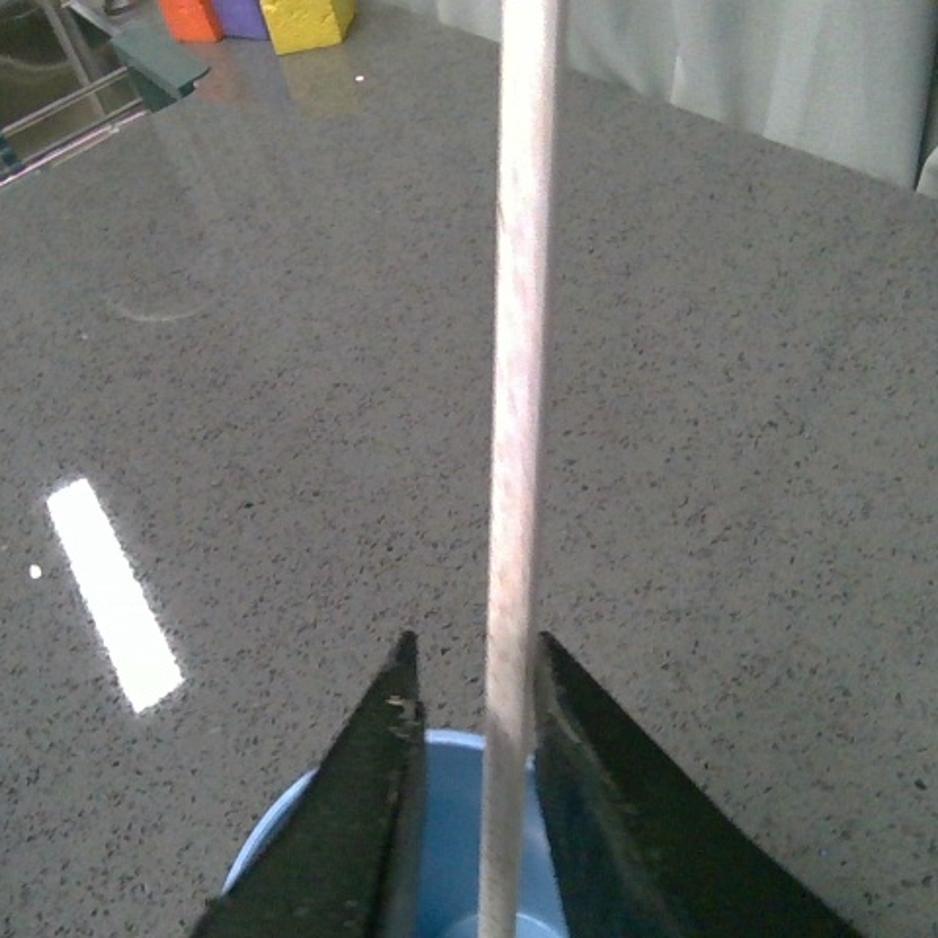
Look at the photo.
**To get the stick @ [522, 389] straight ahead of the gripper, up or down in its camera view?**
Up.

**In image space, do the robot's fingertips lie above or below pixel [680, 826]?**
Above.

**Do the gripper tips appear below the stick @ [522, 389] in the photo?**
Yes.

